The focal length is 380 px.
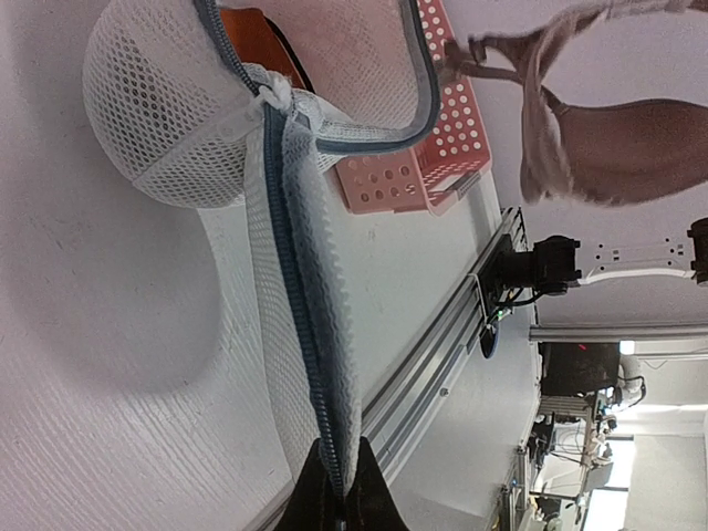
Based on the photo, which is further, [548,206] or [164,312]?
[548,206]

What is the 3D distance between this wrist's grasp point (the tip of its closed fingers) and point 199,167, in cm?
10.8

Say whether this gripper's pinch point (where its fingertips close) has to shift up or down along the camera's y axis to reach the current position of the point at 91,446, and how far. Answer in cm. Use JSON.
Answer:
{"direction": "down", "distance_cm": 5.0}

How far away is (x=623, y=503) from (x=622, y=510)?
85mm

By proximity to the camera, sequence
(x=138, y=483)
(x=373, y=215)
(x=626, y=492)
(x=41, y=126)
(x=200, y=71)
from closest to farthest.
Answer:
(x=200, y=71) → (x=41, y=126) → (x=138, y=483) → (x=373, y=215) → (x=626, y=492)

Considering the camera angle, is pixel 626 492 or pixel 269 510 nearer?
pixel 269 510

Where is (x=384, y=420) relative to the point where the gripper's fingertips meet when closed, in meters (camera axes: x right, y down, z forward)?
(0.040, 0.106, 0.255)

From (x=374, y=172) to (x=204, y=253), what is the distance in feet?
0.50

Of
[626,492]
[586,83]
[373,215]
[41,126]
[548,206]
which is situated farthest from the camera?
[626,492]

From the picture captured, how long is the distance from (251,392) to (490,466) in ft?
1.94

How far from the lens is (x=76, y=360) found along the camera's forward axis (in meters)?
0.16

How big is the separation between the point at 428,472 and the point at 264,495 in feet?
0.87

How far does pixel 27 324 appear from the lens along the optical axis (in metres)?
0.14

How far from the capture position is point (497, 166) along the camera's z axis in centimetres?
71.5

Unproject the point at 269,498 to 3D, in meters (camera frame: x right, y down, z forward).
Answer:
(-0.058, 0.183, 0.247)

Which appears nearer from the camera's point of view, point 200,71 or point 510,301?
point 200,71

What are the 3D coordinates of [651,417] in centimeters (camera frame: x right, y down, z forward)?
(352.8, 181.8, 308.6)

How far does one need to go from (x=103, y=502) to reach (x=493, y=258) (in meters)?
0.61

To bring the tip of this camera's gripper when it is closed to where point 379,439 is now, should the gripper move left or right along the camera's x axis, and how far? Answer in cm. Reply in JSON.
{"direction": "right", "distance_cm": 3.5}

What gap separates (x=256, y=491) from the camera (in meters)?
0.24

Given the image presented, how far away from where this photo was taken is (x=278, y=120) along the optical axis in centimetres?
8.9

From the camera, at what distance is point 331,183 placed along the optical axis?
32.4 centimetres

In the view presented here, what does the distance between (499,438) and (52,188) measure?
30.85 inches

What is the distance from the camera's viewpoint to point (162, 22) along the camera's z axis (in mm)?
101

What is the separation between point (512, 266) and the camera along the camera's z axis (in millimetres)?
591

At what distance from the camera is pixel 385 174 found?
29.7 cm

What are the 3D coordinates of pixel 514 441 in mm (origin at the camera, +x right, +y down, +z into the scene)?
(398, 427, 755)
